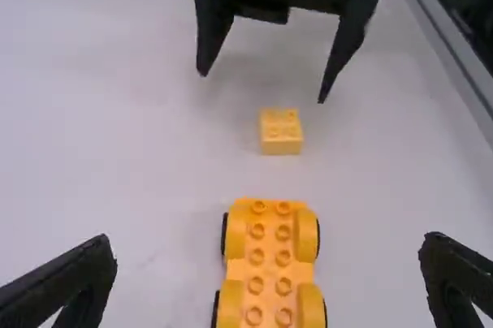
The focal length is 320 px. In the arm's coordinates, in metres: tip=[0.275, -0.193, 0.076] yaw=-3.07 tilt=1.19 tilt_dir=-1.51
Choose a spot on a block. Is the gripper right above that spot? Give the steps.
Block: at (282, 132)
Going straight down, the gripper lands at: (263, 320)
Error right in the image ≈ 0.014 m
Error up in the image ≈ 0.135 m
Image right, in the arm's axes = (cos(yaw), sin(yaw)) = (cos(-3.07), sin(-3.07)) = (-0.997, -0.072)
Image up, in the arm's axes = (-sin(yaw), cos(yaw)) = (0.072, -0.997)
Move = error right × image right + error up × image up = 0.014 × (-0.997, -0.072) + 0.135 × (0.072, -0.997) = (-0.004, -0.136) m
Goal = tip + move = (0.275, -0.193) + (-0.004, -0.136) = (0.271, -0.329) m
Length of the move = √((-0.004)² + (-0.136)²) = 0.136 m
Lined up (within 0.02 m)? 0.136 ≥ 0.02, so no
